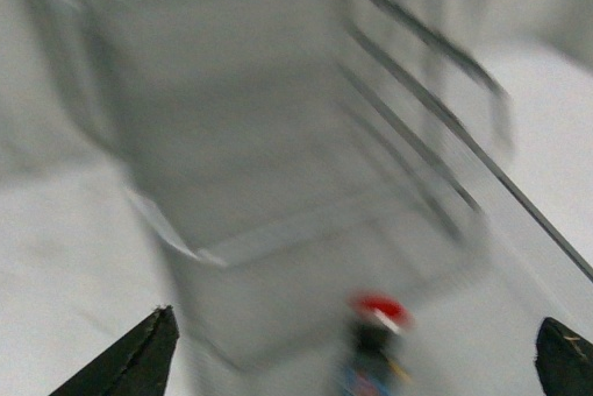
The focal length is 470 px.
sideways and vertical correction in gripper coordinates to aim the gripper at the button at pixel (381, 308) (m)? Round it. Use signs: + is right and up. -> 0.04, -0.14
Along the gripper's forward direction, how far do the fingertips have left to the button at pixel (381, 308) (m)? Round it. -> 0.16
